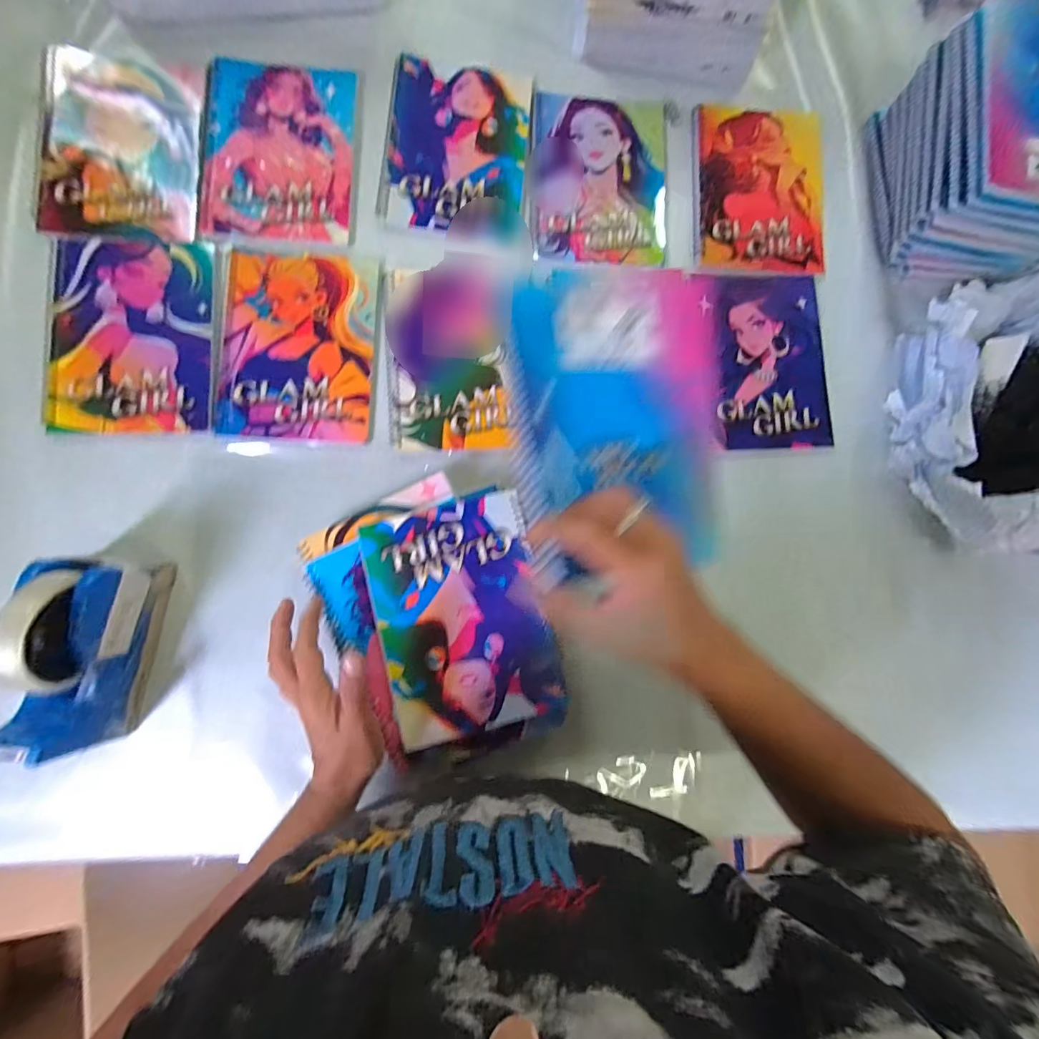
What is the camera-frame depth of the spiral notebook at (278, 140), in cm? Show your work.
Edge pixels: (275, 64), (275, 241)
Actual size across the line of sight ~ 18.6 cm
Apparent size = 241 - 64 = 177 px
Focal length ~ 460 px
Depth = focal length * actual size / apparent size = 460 * 18.6 / 177 = 48.3 cm
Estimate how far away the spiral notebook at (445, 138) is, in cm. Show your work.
Edge pixels: (467, 65), (445, 235)
Actual size across the line of sight ~ 18.6 cm
Apparent size = sqrt((467 - 445)**2 + (235 - 65)**2) = 171 px
Depth = focal length * actual size / apparent size = 460 * 18.6 / 171 = 50.0 cm
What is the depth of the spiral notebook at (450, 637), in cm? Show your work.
Edge pixels: (438, 502), (489, 732)
Actual size across the line of sight ~ 20.7 cm
Apparent size = sqrt((489 - 438)**2 + (732 - 502)**2) = 236 px
Depth = focal length * actual size / apparent size = 460 * 20.7 / 236 = 40.3 cm
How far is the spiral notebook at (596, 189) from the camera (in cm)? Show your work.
Edge pixels: (596, 98), (596, 262)
Actual size across the line of sight ~ 18.2 cm
Apparent size = 262 - 98 = 164 px
Depth = focal length * actual size / apparent size = 460 * 18.2 / 164 = 51.0 cm
